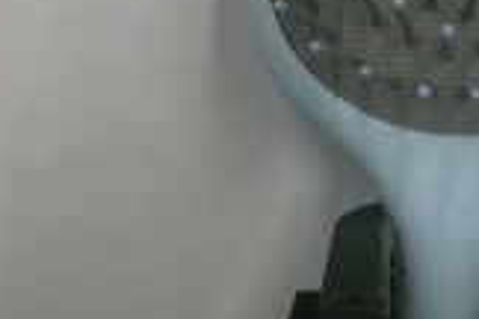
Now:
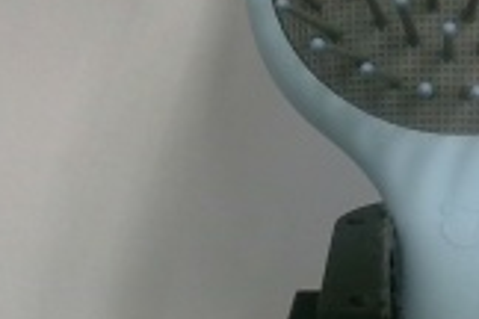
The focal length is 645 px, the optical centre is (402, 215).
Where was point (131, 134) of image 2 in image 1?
out of view
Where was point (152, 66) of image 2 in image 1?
out of view
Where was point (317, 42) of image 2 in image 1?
moved
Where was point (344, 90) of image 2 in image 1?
moved
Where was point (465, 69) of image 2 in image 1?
moved
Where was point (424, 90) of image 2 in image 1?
moved
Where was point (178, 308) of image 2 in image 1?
out of view
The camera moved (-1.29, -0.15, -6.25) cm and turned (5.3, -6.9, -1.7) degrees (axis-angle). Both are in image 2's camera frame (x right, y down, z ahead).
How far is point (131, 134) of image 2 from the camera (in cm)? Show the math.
Same point in image 1: out of view, so can't triangulate
Depth by eye ~ 20.2 cm
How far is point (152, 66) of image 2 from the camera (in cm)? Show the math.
Same point in image 1: out of view, so can't triangulate
Depth by eye ~ 20.6 cm
